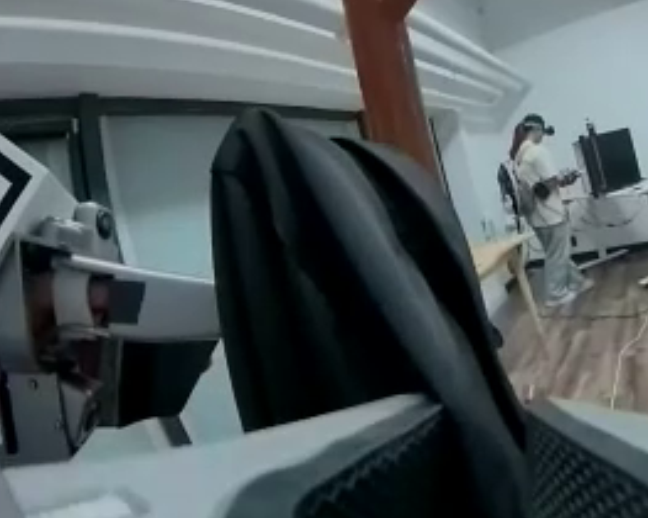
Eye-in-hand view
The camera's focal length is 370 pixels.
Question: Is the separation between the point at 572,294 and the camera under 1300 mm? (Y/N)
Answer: N

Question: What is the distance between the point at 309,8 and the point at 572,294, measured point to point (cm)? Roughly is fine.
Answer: ~283 cm

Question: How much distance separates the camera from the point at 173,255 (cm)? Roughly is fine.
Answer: Close to 184 cm.

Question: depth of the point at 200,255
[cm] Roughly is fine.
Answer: Somewhere near 193 cm.

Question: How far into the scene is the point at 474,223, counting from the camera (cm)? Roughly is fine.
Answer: I'd estimate 324 cm.

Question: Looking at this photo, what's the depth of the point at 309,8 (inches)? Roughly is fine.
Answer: Maybe 62 in.

